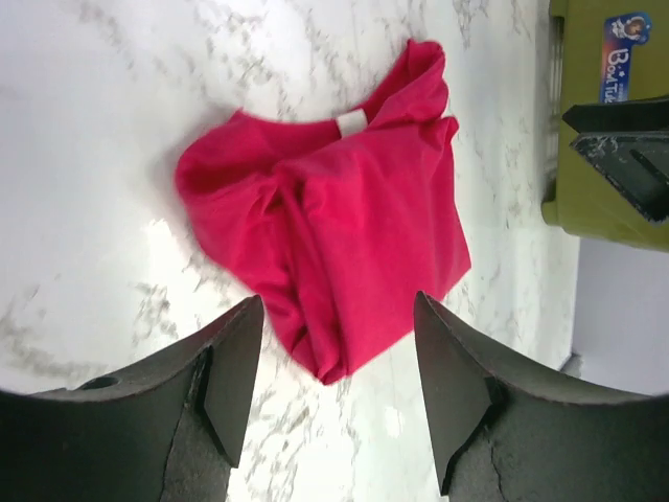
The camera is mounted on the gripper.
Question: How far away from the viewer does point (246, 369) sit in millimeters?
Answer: 124 millimetres

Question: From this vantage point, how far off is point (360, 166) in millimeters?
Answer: 268 millimetres

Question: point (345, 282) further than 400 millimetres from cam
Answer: No

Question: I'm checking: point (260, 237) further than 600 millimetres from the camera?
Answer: No

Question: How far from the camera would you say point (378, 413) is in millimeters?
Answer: 402 millimetres

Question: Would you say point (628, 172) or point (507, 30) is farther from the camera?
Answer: Point (507, 30)

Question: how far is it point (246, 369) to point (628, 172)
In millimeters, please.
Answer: 297 millimetres

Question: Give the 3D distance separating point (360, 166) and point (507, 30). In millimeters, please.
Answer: 304 millimetres

